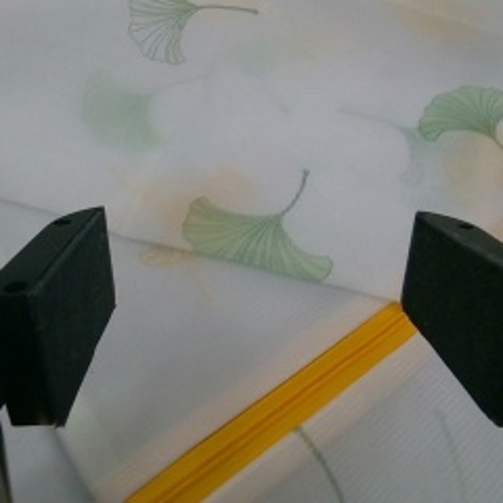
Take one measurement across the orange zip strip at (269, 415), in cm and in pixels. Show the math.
Physical size ~ 1.2 cm
Opposite edges: (258, 400), (285, 435)
Apparent size = sqrt((285 - 258)**2 + (435 - 400)**2) = 44 px
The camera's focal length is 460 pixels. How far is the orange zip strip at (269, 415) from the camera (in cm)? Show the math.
Depth = focal length * physical size / apparent size = 460 * 1.2 / 44 = 12.5 cm
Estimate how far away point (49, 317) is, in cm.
7.6
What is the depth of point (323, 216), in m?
0.18
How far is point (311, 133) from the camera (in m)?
0.20
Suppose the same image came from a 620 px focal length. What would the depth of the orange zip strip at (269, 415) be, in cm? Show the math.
Depth = focal length * physical size / apparent size = 620 * 1.2 / 44 = 16.9 cm
